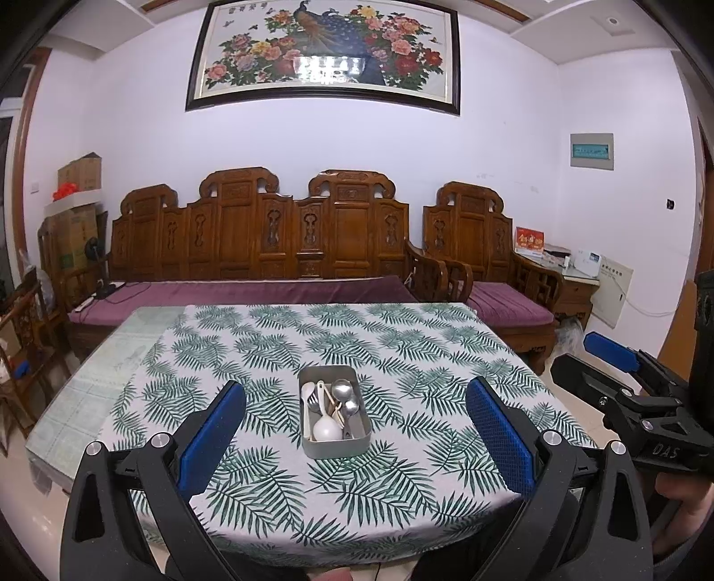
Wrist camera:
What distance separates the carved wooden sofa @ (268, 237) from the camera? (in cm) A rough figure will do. About 155 centimetres.
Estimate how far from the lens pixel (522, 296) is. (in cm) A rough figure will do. About 149 centimetres.
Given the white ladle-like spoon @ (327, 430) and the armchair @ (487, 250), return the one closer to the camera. The white ladle-like spoon.
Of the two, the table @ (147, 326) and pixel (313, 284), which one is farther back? Pixel (313, 284).
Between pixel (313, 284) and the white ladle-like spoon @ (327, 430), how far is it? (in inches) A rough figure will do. About 45 inches.
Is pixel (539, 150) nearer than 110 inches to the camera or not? Yep.
